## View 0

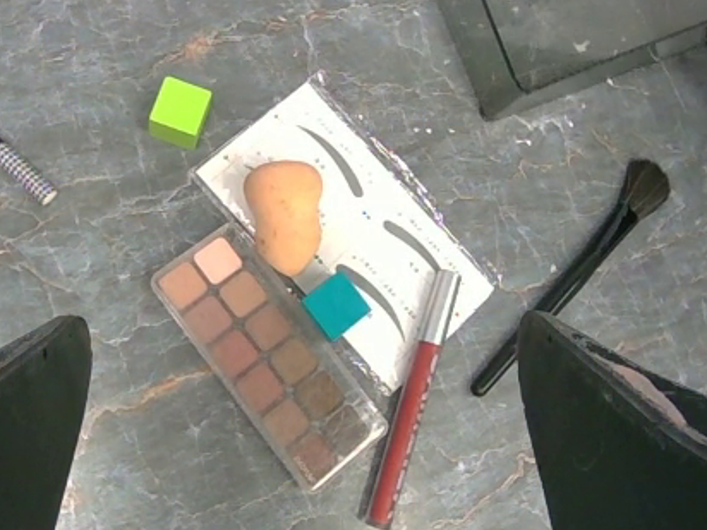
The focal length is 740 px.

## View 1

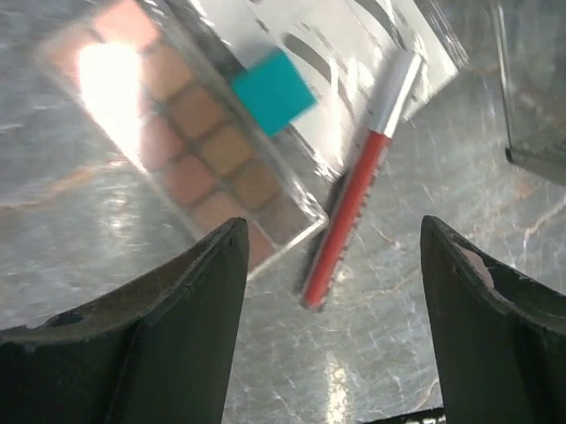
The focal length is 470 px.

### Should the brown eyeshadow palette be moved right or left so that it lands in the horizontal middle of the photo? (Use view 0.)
right

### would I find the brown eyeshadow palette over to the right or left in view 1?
left

